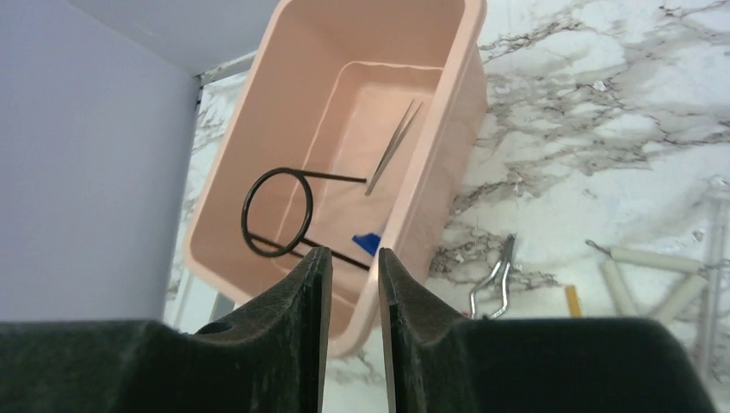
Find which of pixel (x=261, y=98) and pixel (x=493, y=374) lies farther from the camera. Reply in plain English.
Of pixel (x=261, y=98) and pixel (x=493, y=374), the one farther from the camera is pixel (x=261, y=98).
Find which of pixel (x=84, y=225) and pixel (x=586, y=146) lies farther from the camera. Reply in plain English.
Of pixel (x=84, y=225) and pixel (x=586, y=146), the one farther from the camera is pixel (x=84, y=225).
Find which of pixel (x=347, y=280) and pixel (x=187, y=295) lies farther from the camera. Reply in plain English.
Of pixel (x=347, y=280) and pixel (x=187, y=295), the one farther from the camera is pixel (x=187, y=295).
